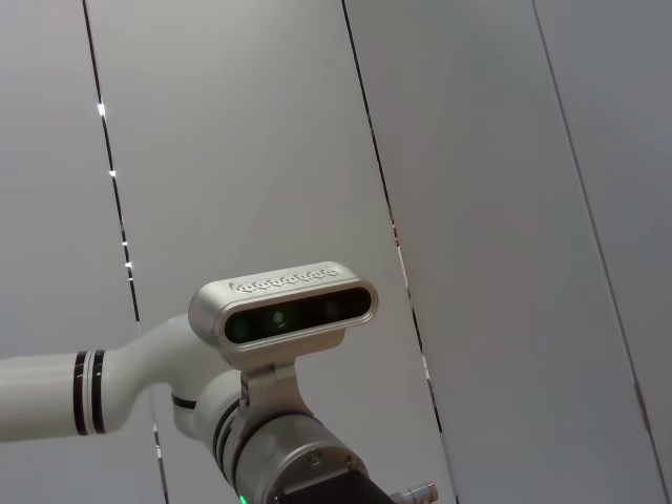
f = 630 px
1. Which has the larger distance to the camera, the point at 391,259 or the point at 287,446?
the point at 391,259
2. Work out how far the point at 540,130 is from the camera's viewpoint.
approximately 27.0 in
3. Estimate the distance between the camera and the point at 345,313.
approximately 11.3 in
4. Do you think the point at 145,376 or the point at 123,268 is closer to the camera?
the point at 145,376
